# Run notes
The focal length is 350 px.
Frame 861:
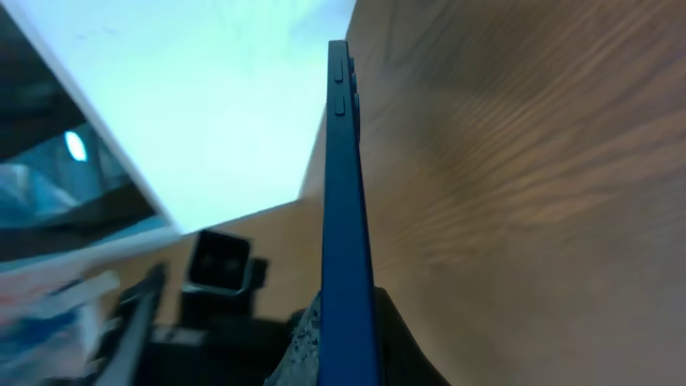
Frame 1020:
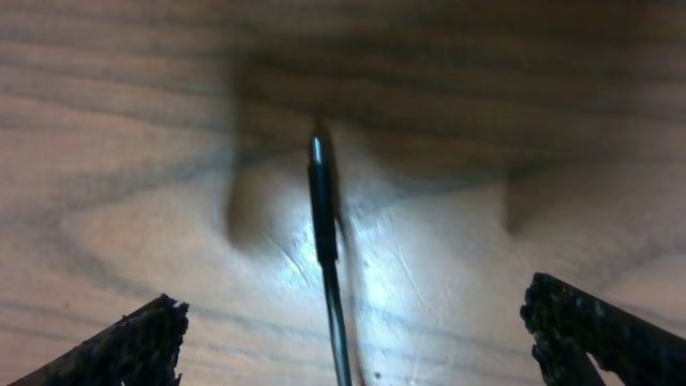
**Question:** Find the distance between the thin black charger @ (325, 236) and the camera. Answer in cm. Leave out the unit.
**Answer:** 11.3

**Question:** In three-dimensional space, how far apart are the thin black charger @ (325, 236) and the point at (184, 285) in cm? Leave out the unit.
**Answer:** 5.9

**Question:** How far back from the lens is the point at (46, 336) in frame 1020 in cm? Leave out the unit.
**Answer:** 14.4

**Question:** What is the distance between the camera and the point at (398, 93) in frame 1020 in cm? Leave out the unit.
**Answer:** 9.9

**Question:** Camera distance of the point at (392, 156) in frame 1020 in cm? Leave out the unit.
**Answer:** 10.5

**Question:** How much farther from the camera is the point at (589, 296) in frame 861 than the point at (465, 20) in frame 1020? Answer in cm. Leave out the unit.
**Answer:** 17.4

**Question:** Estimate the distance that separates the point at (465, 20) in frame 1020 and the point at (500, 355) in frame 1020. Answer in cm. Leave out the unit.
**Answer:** 11.5

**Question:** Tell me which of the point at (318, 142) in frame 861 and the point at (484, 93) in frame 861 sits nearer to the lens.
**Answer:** point at (484, 93) in frame 861

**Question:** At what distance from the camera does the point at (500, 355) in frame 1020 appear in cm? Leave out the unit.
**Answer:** 12.7

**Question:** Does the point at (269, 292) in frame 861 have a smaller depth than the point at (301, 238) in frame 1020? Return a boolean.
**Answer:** false

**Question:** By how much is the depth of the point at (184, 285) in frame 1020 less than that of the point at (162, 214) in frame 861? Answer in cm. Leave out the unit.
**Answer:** 72.7

